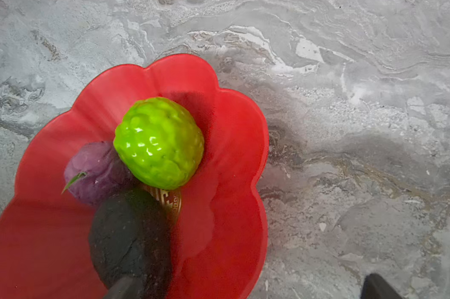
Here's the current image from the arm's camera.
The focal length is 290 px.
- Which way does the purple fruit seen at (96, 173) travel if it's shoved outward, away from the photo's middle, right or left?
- left
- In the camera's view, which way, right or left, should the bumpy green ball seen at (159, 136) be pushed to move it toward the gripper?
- right
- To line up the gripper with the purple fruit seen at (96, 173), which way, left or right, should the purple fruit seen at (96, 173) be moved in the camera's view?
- right
